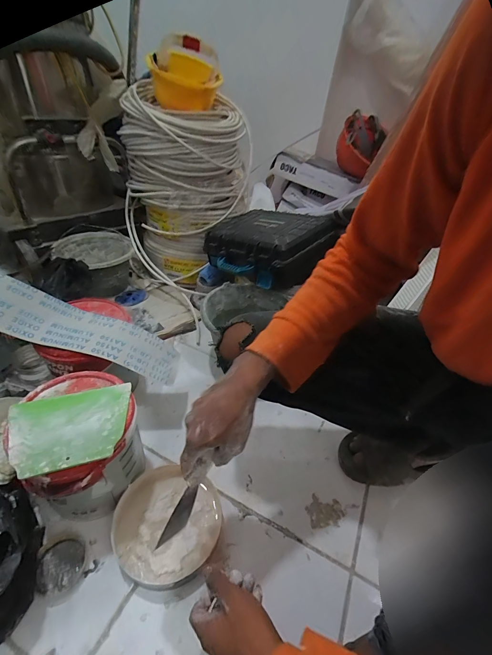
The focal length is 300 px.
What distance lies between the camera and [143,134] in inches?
33.72

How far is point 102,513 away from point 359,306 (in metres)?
0.551

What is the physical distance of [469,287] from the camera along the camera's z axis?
0.815 feet

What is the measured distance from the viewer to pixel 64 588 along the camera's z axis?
0.447 meters

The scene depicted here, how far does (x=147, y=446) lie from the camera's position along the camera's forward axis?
0.625 m

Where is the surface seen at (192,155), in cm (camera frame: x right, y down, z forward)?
(-15.8, -50.7, 88.1)

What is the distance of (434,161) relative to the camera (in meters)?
0.238

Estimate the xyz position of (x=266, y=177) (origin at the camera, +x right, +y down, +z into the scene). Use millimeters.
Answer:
(88, -641, 1276)

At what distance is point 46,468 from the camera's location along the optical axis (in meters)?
0.392

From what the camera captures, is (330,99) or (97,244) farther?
(330,99)

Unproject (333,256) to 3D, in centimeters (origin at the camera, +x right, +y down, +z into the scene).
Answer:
(11.6, -9.5, 39.9)

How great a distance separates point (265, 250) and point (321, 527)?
0.612 meters

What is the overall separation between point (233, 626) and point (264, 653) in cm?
4.1

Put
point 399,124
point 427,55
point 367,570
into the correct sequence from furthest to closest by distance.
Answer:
point 427,55, point 399,124, point 367,570

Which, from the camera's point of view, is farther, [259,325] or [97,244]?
[97,244]

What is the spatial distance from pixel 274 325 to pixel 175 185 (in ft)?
2.327

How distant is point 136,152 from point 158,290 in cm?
43.0

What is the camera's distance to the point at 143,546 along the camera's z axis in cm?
48.6

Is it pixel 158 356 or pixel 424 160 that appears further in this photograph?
pixel 158 356

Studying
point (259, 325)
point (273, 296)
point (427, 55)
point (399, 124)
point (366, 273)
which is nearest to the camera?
point (366, 273)

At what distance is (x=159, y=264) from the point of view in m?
1.046

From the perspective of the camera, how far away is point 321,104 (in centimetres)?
141.3

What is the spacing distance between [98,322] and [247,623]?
53.1 cm
